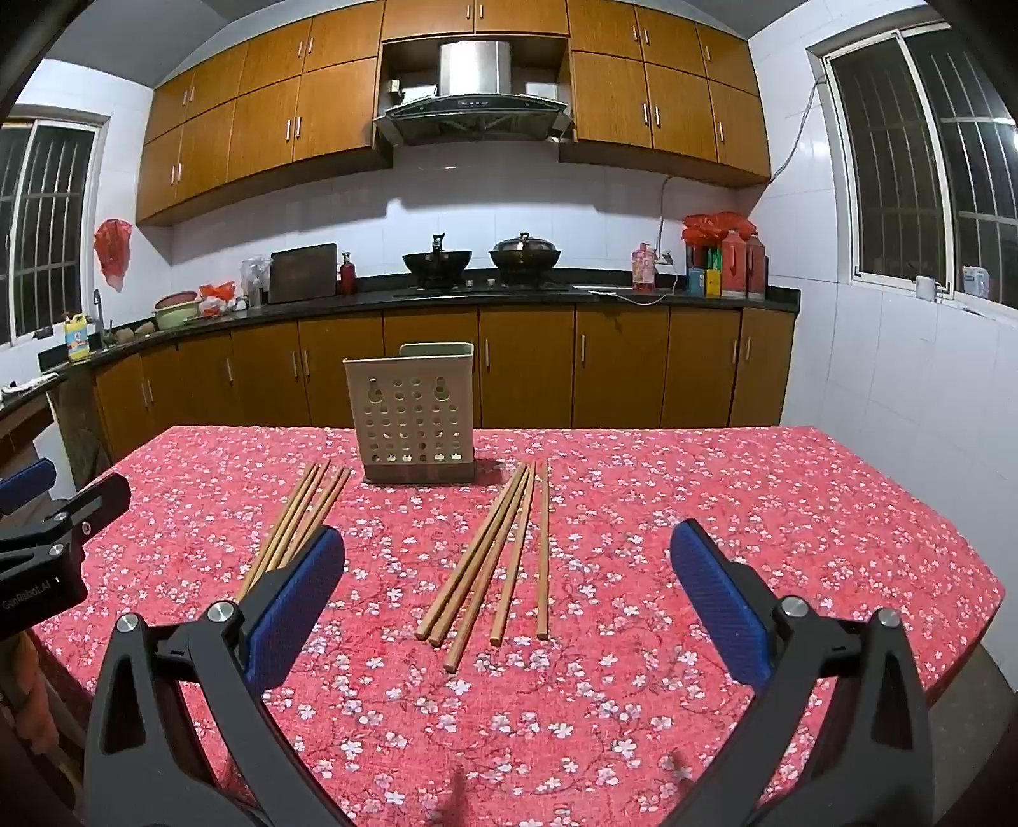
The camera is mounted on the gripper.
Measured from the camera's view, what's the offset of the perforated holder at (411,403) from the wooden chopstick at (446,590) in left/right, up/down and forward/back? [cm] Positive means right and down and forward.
-5, -14, 12
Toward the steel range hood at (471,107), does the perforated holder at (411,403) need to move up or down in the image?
up
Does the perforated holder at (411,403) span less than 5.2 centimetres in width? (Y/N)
N.
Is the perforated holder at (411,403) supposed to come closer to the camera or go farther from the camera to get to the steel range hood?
farther
